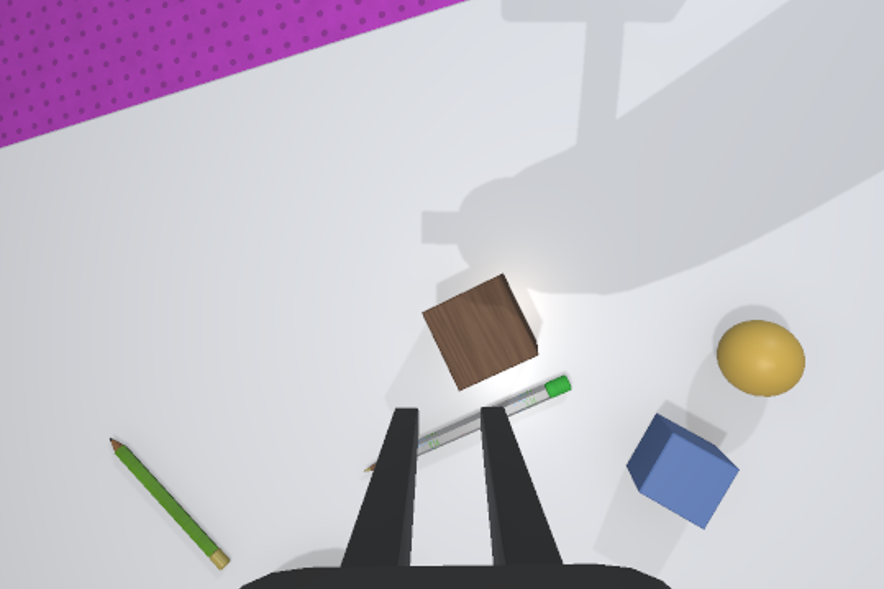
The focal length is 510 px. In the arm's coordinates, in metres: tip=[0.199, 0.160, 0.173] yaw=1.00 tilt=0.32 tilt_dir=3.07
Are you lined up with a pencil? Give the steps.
Pencil: pixel (473, 420)
Where the gripper would land: (487, 342)
Gap right in the image ≈ -0.013 m
Gap up in the image ≈ -0.056 m
Image right, in the arm's axes = (cos(yaw), sin(yaw)) = (cos(1.00), sin(1.00)) = (0.540, 0.841)
Image up, in the arm's axes = (-sin(yaw), cos(yaw)) = (-0.841, 0.540)
Move = gap right × image right + gap up × image up = -0.013 × (0.540, 0.841) + (-0.056) × (-0.841, 0.540) = (0.040, -0.041) m
Target = tip + move = (0.199, 0.160) + (0.040, -0.041) = (0.239, 0.119) m
Distance to move = √(0.040² + (-0.041)²) = 0.057 m
Lined up (within 0.02 m)? 0.057 ≥ 0.02, so no
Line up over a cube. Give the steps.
Cube: pixel (481, 332)
Where the gripper would land: (487, 342)
Gap right in the image ≈ -0.003 m
Gap up in the image ≈ 0.006 m
Image right, in the arm's axes = (cos(yaw), sin(yaw)) = (cos(1.00), sin(1.00)) = (0.540, 0.841)
Image up, in the arm's axes = (-sin(yaw), cos(yaw)) = (-0.841, 0.540)
Move = gap right × image right + gap up × image up = -0.003 × (0.540, 0.841) + 0.006 × (-0.841, 0.540) = (-0.007, 0.001) m
Target = tip + move = (0.199, 0.160) + (-0.007, 0.001) = (0.192, 0.161) m
Distance to move = √((-0.007)² + 0.001²) = 0.007 m
Lined up to begin with (within 0.02 m)? 0.007 < 0.02, so yes
